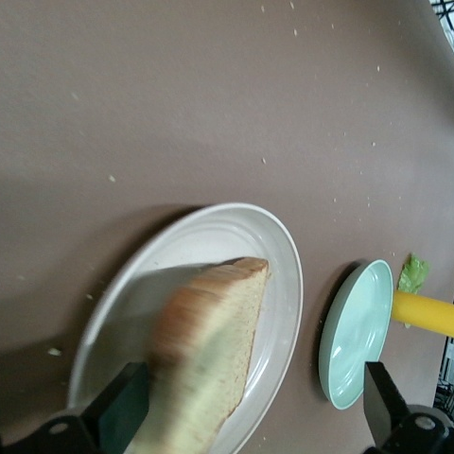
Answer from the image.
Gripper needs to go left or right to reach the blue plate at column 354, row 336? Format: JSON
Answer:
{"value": "right"}
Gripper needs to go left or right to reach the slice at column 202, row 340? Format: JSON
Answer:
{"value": "left"}
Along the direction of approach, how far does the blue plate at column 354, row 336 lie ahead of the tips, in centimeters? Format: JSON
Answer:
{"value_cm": 34.4}
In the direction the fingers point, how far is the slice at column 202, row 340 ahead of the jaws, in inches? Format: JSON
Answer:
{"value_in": 0.6}
